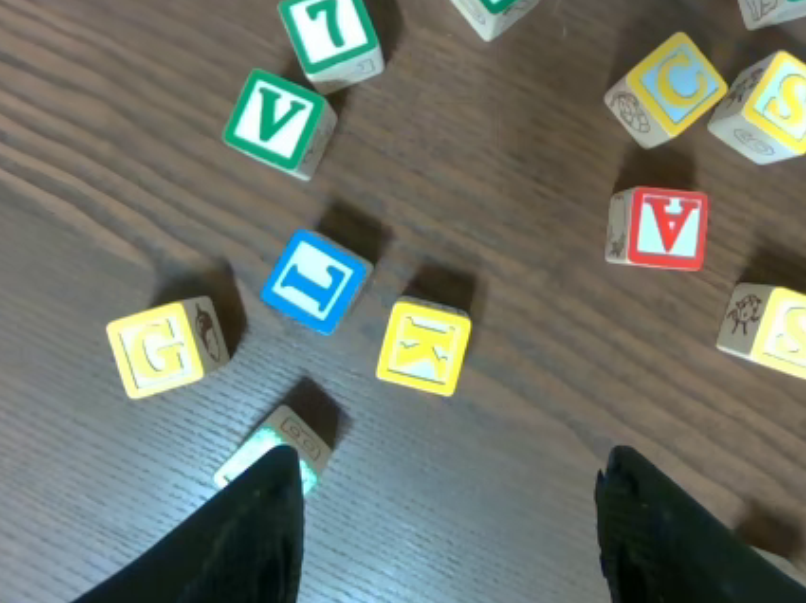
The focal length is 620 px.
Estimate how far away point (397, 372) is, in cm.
22.9
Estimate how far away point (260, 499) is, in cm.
7.5
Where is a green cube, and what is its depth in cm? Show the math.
Position in the image: (283, 118)
Edge pixels: (264, 162), (298, 87)
Apparent size = √((298 − 264)² + (162 − 87)²) = 82 px
Actual size ≈ 3.1 cm
Distance from the camera = focal length × actual size ÷ apparent size = 620 × 3.1 ÷ 82 = 23.4 cm
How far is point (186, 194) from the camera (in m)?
0.255
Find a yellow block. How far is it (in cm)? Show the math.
Position in the image: (427, 336)
Edge pixels: (414, 388), (434, 305)
Apparent size = √((434 − 414)² + (388 − 305)²) = 85 px
Actual size ≈ 3.2 cm
Distance from the camera = focal length × actual size ÷ apparent size = 620 × 3.2 ÷ 85 = 23.3 cm
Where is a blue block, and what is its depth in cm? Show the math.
Position in the image: (321, 274)
Edge pixels: (280, 261), (352, 303)
Apparent size = √((352 − 280)² + (303 − 261)²) = 83 px
Actual size ≈ 3.1 cm
Distance from the camera = focal length × actual size ÷ apparent size = 620 × 3.1 ÷ 83 = 23.2 cm
